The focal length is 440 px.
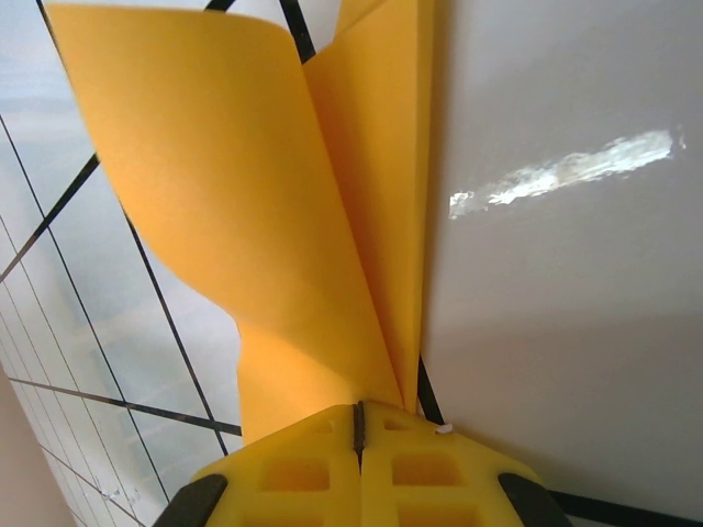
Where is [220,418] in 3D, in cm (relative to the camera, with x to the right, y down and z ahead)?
(-4.5, 5.1, 14.8)

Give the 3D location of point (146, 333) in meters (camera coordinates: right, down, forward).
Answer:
(-0.080, 0.025, 0.168)

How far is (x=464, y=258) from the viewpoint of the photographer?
6.6 centimetres

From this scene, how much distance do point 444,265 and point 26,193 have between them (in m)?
0.237

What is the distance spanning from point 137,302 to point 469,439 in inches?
5.34

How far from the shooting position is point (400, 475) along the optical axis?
0.071m

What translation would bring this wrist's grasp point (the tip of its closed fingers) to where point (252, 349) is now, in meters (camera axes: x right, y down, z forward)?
(-0.026, -0.014, 0.013)

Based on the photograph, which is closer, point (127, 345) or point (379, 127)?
point (379, 127)

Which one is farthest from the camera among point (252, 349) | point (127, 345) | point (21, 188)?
point (21, 188)

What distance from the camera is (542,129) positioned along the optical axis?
53mm

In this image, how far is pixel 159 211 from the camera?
0.208 feet

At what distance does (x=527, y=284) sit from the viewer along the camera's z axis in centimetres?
6.0

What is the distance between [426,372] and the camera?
7.8cm

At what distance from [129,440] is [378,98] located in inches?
10.10

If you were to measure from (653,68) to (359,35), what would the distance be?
0.036 meters

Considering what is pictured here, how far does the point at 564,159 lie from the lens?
0.171 feet

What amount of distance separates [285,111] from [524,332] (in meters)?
0.047

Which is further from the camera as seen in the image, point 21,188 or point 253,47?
point 21,188

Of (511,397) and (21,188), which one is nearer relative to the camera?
(511,397)

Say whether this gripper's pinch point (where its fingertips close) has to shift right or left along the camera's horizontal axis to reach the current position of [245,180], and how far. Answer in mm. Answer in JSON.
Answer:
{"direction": "left", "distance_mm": 17}

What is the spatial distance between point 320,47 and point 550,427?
7.0 cm

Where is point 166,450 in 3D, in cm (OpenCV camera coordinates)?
(-8.7, 8.6, 20.3)

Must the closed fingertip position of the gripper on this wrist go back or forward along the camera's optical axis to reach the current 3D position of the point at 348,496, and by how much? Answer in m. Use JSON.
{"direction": "back", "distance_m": 0.034}

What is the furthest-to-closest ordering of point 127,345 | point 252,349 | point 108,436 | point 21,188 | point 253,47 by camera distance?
point 108,436, point 21,188, point 127,345, point 252,349, point 253,47

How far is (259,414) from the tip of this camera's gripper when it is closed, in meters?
0.035

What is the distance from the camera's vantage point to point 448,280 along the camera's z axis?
0.069 m

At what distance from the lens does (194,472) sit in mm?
186
